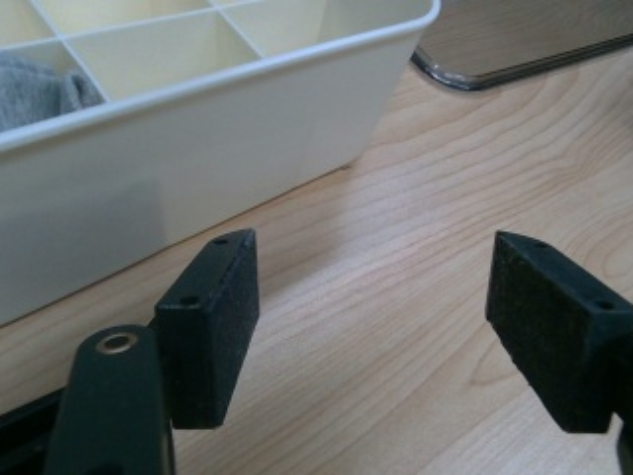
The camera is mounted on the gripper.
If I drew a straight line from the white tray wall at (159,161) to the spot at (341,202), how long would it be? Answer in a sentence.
The 3D distance between the white tray wall at (159,161) and the spot at (341,202) comes to 9.3 cm.
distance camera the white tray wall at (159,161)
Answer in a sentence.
The depth of the white tray wall at (159,161) is 11.7 cm.
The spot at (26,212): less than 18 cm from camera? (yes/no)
yes
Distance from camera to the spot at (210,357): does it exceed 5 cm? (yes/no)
yes
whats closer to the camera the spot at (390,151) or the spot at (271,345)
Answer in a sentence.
Checking the spot at (390,151) against the spot at (271,345), the one with less depth is the spot at (271,345).
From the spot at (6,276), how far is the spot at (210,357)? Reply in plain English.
Straight-line distance, the spot at (6,276) to the spot at (210,357): 8.2 cm.
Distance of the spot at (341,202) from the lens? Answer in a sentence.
The spot at (341,202) has a depth from the camera of 19.3 cm.
